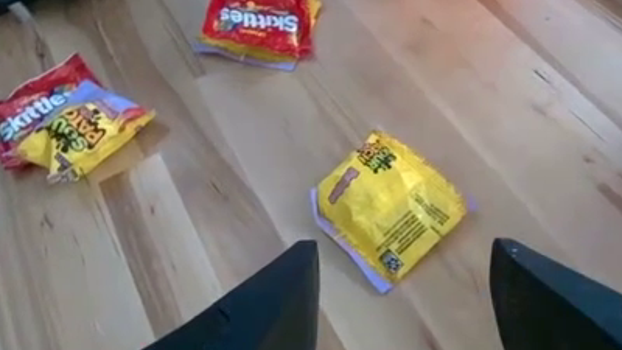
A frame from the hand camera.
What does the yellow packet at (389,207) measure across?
2.8in.
